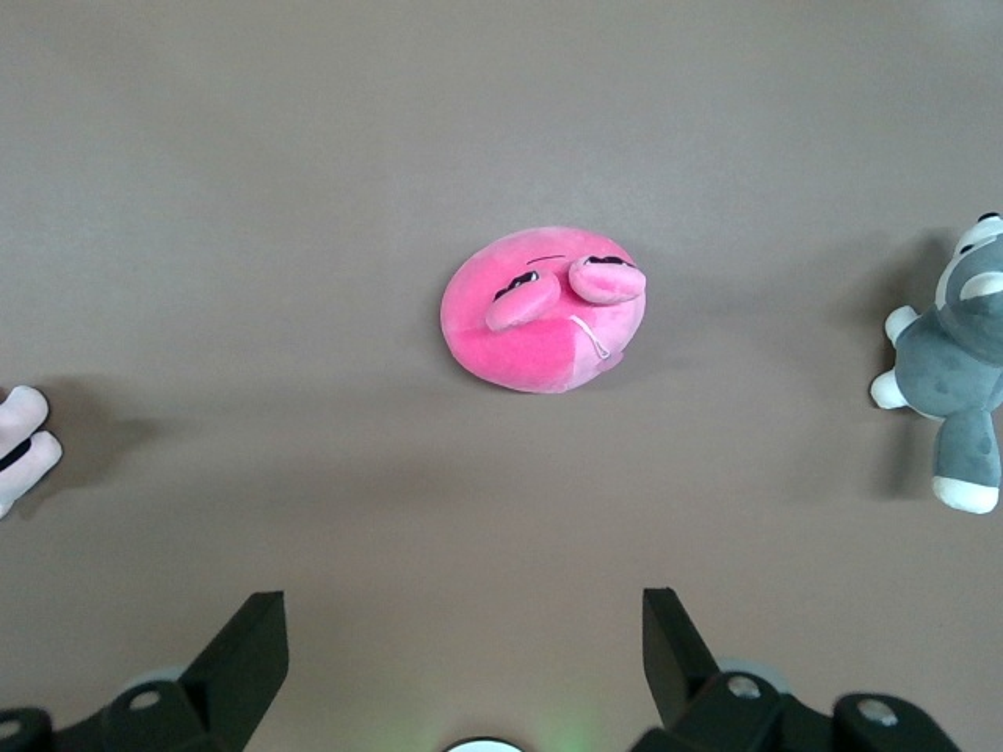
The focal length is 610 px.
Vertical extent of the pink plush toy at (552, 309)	16.4 cm
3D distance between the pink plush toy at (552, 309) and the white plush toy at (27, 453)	56.0 cm
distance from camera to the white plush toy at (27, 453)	61.9 cm
